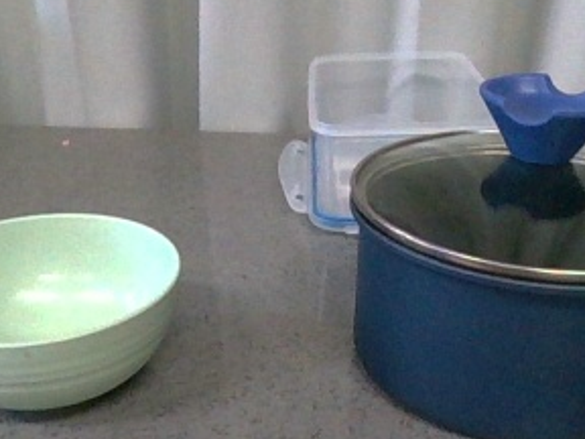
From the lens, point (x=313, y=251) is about fifty-three centimetres away.
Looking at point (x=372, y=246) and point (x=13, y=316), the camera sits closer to point (x=372, y=246).
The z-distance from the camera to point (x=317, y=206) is fifty-six centimetres.
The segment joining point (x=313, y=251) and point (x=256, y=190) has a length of twelve centimetres.
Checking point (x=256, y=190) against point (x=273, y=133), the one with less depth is point (x=256, y=190).
